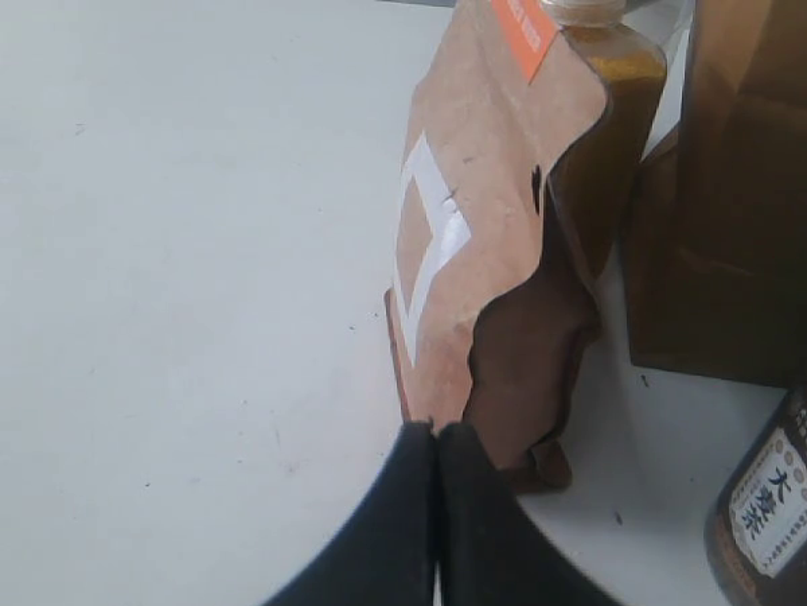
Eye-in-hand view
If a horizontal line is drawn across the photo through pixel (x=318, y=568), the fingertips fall above it.
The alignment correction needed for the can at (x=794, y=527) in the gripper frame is 109 mm right and 65 mm down.
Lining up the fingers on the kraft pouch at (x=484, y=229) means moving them 14 mm right and 23 mm up.
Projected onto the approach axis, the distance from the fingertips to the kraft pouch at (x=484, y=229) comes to 80 mm.
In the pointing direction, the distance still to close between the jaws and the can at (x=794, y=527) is 63 mm.
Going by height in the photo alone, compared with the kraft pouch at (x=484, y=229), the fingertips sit lower.
